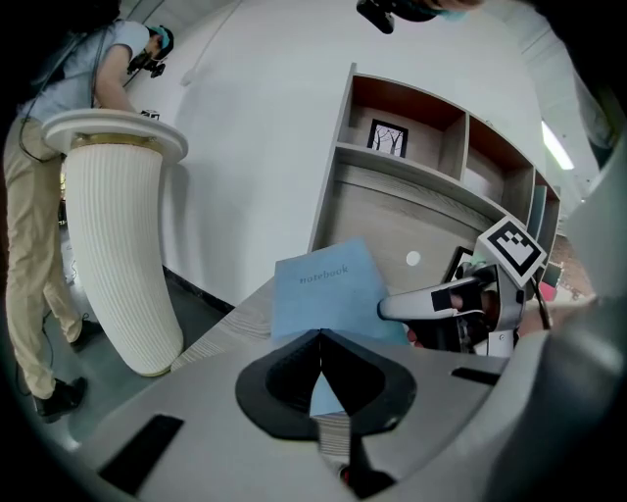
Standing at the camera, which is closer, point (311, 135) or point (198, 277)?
point (311, 135)

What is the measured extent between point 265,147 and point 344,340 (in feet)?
1.931

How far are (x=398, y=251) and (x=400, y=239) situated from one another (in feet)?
0.126

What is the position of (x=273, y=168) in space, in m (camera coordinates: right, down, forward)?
(-0.146, -0.292, 0.452)

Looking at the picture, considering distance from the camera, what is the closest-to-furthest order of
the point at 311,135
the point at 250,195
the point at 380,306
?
1. the point at 380,306
2. the point at 311,135
3. the point at 250,195

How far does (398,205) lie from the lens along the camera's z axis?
0.401 metres

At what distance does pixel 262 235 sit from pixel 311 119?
0.438 metres

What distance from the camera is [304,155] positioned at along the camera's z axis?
0.421 metres

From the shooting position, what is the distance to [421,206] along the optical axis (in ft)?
1.257

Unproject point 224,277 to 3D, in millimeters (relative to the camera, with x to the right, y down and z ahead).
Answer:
(-430, 114, 623)

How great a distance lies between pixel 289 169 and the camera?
0.442 meters

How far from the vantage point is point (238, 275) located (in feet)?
1.959

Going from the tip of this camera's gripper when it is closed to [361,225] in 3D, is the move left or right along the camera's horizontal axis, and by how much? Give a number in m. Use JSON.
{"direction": "right", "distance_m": 0.129}

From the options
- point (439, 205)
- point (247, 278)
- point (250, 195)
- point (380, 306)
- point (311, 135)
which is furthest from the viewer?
point (247, 278)

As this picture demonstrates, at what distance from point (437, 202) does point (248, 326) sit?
21.85 inches

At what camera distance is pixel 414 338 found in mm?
138

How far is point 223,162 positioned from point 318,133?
394mm

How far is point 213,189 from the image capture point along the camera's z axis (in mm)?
525

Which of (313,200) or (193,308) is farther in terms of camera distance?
(193,308)

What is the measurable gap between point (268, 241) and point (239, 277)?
23.5 centimetres

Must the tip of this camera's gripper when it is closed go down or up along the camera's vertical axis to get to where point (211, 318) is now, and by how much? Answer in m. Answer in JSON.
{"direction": "down", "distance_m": 0.292}

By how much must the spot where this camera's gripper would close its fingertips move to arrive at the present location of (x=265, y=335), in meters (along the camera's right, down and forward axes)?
(-0.081, 0.063, 0.077)

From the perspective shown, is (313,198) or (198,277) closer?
(313,198)

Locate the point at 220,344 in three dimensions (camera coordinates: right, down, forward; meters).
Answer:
(-0.122, 0.116, 0.151)

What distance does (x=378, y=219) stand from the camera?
1.395ft

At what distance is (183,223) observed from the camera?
61.2cm

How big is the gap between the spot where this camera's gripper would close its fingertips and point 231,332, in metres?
0.151
